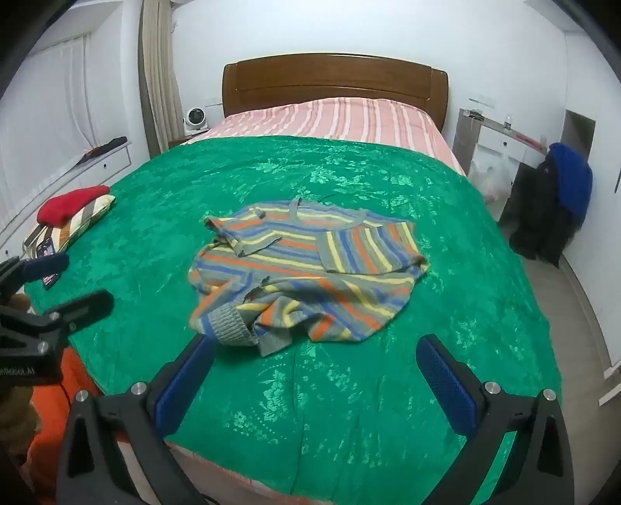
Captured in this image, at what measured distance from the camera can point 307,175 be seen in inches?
27.34

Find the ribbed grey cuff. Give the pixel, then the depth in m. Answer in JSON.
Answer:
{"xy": [229, 323], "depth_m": 0.246}

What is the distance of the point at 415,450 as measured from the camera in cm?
19.1

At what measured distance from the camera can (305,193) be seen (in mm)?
606

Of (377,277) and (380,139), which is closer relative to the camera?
(377,277)

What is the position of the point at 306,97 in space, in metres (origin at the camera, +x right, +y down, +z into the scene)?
(-0.066, -1.254, 1.491)

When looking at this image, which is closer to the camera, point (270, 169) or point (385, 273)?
point (385, 273)

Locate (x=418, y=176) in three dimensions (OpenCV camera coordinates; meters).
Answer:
(0.346, -0.286, 0.705)

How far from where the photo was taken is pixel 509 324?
0.30 metres

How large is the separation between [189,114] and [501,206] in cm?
279.9

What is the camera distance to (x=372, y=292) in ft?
1.13

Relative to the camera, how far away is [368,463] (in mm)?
187

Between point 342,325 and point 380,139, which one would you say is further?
point 380,139

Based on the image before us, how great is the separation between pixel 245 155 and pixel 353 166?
1.428ft

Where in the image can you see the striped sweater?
(307, 272)

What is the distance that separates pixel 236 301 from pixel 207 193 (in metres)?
0.47

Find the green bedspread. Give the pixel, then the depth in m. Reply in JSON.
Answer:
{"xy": [349, 408], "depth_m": 0.237}

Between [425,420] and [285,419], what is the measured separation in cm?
16.6

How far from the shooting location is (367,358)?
28.2cm

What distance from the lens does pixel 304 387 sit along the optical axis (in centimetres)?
25.7
